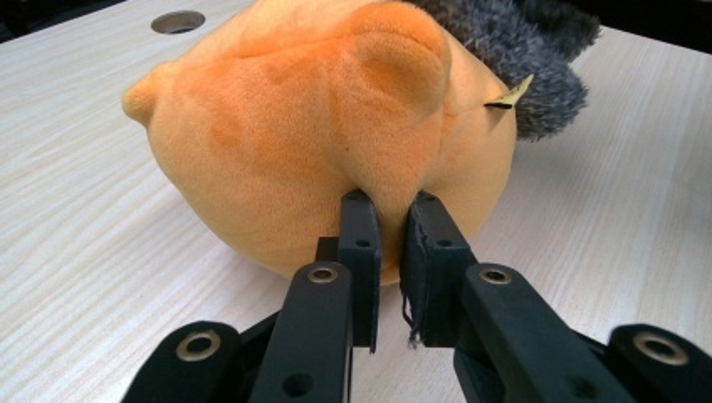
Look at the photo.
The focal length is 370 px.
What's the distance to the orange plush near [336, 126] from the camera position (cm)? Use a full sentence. The camera is separated from the orange plush near [336, 126] by 9.0 cm.
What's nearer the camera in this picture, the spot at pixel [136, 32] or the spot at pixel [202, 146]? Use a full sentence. Weighing the spot at pixel [136, 32] against the spot at pixel [202, 146] for camera distance, the nearer is the spot at pixel [202, 146].
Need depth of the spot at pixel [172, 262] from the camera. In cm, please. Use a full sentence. The spot at pixel [172, 262] has a depth from the camera of 18.0 cm.
